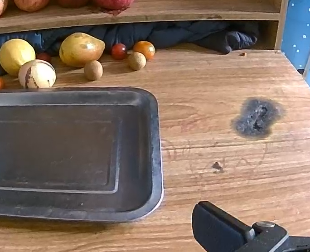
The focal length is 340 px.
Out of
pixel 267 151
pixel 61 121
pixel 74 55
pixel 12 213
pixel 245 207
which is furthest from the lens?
pixel 74 55

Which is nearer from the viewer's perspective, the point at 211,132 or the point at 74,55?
the point at 211,132

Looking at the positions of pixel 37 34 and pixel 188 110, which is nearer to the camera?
pixel 188 110

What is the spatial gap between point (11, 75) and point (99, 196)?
0.277 m

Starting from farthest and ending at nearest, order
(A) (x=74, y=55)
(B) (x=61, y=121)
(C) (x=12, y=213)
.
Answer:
(A) (x=74, y=55) > (B) (x=61, y=121) > (C) (x=12, y=213)

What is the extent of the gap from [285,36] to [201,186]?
44.8 centimetres

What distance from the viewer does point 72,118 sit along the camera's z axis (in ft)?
1.346

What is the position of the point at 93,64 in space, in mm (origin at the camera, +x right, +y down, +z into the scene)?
(-86, -86, 469)

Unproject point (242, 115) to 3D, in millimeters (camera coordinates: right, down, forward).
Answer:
(112, -13, 422)

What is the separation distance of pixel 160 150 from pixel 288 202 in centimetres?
15.0

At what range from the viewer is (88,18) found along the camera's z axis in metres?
0.491

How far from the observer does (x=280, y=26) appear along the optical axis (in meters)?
0.530

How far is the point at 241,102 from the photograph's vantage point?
44.1cm

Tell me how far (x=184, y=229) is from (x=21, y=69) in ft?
0.994

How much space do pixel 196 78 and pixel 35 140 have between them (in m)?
0.243

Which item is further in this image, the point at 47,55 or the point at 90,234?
the point at 47,55

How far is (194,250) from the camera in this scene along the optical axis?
28.3 cm

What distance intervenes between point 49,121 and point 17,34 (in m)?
0.189

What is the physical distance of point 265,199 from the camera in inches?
12.76

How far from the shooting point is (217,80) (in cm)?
48.3

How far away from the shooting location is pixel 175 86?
1.537 feet

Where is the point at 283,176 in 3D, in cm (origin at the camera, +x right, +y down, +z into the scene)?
(14.0, 5.4, 34.6)

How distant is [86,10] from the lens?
51.0cm
